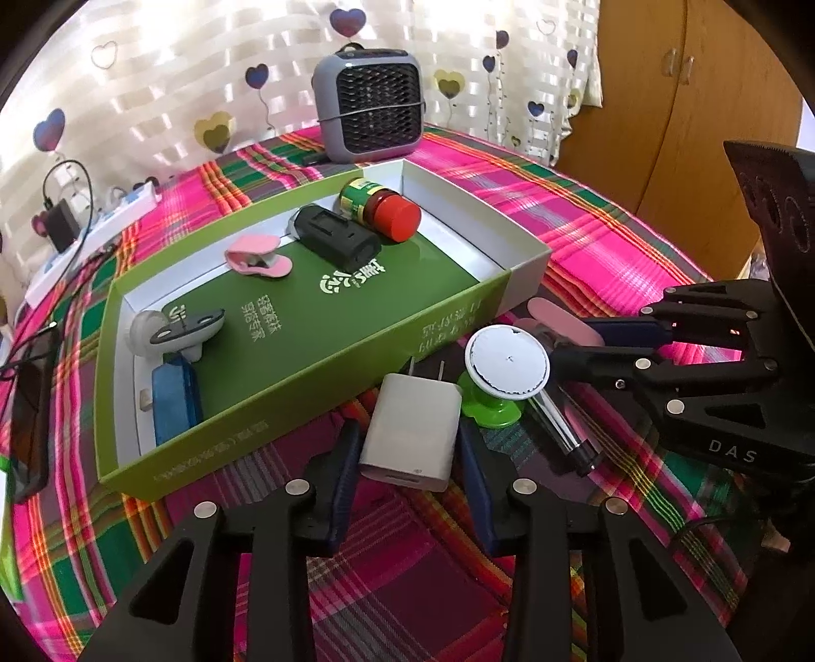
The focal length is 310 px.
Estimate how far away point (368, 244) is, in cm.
17.6
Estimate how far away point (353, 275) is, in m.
0.182
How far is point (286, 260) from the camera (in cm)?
17.9
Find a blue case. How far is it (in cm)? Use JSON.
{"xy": [176, 403], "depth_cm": 11.2}
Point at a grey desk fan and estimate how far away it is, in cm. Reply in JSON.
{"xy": [370, 105], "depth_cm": 24.3}
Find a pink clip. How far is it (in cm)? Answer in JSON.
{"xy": [257, 258], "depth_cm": 17.3}
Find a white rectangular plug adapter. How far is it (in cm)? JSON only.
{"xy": [410, 433], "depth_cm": 10.8}
